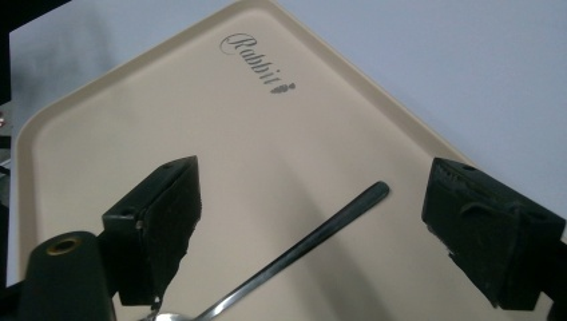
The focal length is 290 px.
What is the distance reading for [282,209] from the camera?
182 millimetres

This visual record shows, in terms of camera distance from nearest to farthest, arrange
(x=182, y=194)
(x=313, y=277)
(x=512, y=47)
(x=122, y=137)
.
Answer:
(x=182, y=194) < (x=313, y=277) < (x=512, y=47) < (x=122, y=137)

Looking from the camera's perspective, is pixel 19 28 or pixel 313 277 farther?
pixel 19 28

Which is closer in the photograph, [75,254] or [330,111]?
[75,254]

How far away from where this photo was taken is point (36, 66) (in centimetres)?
33.6

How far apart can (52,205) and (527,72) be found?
35.9 cm

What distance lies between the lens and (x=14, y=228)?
0.224m

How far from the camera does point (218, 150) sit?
0.216m

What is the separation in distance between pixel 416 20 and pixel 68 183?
1.036ft

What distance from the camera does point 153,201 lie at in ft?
0.226

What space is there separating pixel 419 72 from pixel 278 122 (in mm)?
111

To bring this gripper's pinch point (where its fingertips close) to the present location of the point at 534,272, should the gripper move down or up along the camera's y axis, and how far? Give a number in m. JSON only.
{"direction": "down", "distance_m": 0.018}

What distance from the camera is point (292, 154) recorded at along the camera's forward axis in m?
0.201

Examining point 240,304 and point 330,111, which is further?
point 330,111

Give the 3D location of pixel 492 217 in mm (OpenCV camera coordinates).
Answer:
(49, 13, 68)

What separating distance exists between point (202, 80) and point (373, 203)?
0.180 m

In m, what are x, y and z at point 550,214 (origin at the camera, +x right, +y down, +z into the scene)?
(0.058, 0.012, 0.062)

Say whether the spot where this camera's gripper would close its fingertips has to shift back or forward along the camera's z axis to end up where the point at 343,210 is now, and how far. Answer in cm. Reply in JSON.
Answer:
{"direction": "forward", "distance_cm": 6.1}

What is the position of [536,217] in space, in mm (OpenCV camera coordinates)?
(55, 12, 62)

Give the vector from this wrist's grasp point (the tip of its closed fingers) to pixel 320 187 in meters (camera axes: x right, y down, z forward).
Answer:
(0.015, 0.011, 0.071)

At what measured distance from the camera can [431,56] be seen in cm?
22.1

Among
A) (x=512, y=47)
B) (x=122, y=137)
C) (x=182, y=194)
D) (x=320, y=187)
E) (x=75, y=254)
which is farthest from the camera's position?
(x=122, y=137)

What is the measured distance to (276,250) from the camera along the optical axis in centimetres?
17.0

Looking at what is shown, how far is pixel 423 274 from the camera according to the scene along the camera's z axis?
148 mm

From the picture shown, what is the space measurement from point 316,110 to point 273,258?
0.358ft

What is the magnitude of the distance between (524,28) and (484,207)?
0.739 ft

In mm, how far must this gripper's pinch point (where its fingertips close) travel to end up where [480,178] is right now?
56
